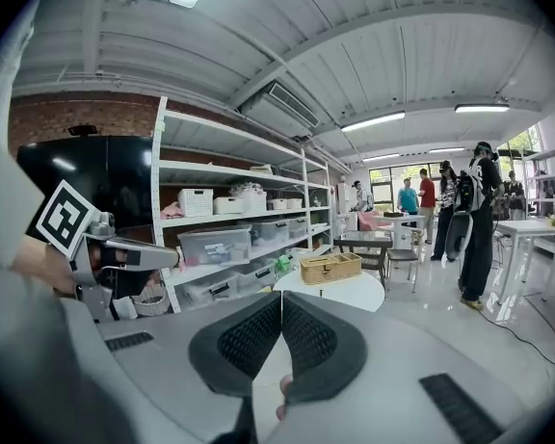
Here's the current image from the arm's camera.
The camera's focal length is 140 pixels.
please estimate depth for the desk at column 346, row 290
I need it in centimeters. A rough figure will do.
55 cm.
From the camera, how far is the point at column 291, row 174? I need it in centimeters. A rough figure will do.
Roughly 306 cm from the viewpoint.
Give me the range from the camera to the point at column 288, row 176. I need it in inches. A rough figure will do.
That's 118 in.
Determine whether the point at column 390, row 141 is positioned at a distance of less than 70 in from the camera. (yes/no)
No.
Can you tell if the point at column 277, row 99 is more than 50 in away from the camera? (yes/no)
Yes.
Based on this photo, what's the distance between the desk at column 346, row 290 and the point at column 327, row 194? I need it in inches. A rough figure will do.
About 108 in.
